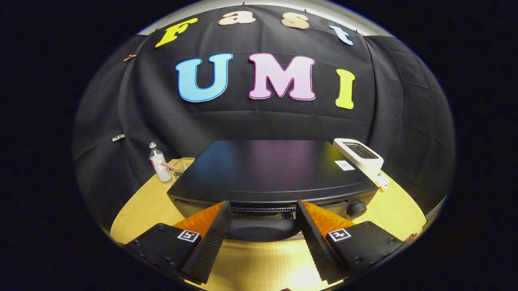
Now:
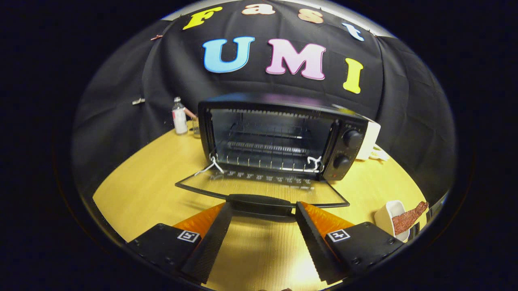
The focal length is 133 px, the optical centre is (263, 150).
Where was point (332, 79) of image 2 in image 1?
[323, 97]
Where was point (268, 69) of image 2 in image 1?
[252, 94]
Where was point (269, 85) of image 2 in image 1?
[254, 113]
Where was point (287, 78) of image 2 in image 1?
[274, 102]
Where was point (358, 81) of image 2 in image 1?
[351, 95]
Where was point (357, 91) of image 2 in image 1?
[351, 106]
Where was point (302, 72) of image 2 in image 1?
[291, 93]
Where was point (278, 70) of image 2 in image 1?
[263, 94]
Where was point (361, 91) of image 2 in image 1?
[354, 106]
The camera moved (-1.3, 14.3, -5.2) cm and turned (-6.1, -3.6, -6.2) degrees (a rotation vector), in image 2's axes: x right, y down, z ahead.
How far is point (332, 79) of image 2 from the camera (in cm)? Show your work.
In image 1: (323, 97)
Lens distortion: too large to triangulate
Depth by eye ~ 62.9 cm
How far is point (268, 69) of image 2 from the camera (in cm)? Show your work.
In image 1: (252, 94)
Lens distortion: too large to triangulate
Depth by eye ~ 62.1 cm
